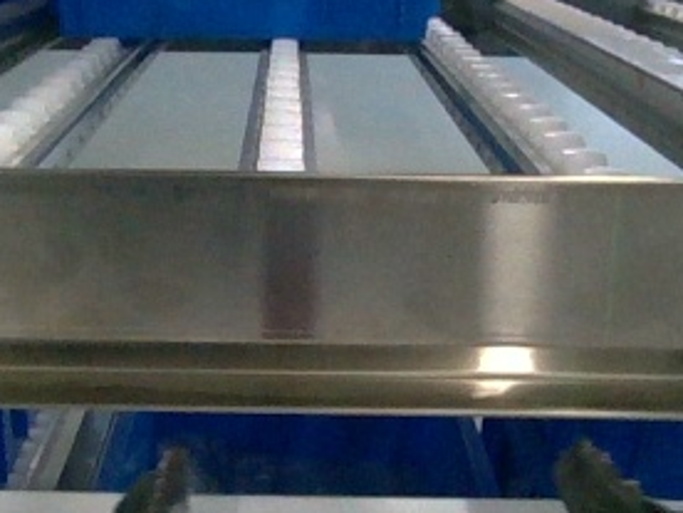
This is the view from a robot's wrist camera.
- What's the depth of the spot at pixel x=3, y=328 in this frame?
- 36.3 cm
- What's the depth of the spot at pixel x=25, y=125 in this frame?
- 54.8 cm
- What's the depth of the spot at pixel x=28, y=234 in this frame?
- 34.9 cm
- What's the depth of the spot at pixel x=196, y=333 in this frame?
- 36.8 cm
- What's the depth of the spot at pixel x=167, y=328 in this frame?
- 36.7 cm
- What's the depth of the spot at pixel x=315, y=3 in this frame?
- 84.9 cm
